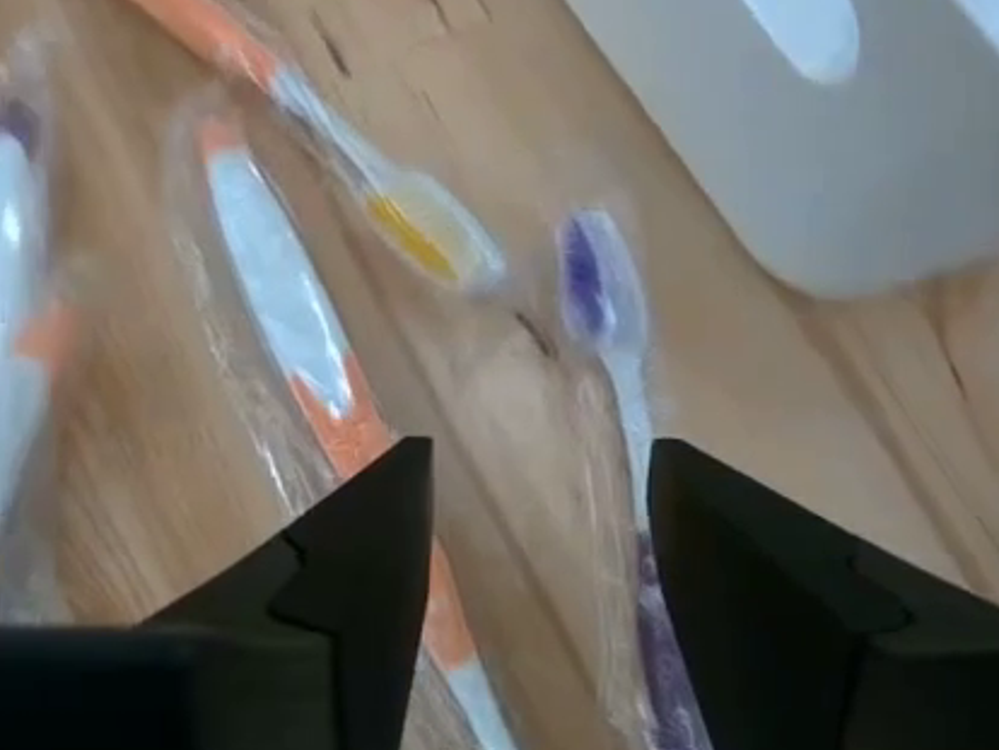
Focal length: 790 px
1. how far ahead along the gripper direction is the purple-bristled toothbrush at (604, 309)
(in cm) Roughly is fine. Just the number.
6
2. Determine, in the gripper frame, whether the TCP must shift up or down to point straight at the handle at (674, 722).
down
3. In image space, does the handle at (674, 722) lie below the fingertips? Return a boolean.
true
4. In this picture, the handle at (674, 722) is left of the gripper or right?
right
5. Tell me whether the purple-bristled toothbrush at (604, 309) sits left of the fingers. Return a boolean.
false
